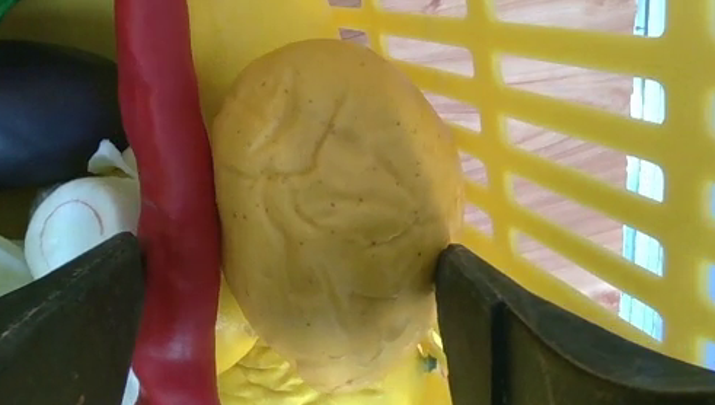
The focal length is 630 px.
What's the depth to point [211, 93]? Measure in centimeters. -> 15.9 cm.
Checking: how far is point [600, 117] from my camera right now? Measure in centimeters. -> 11.9 cm.
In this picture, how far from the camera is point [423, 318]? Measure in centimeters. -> 14.1 cm.
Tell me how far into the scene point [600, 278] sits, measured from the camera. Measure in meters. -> 0.136 m.
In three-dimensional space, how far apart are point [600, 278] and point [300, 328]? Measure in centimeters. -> 6.4 cm.
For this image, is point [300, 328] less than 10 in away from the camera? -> Yes.
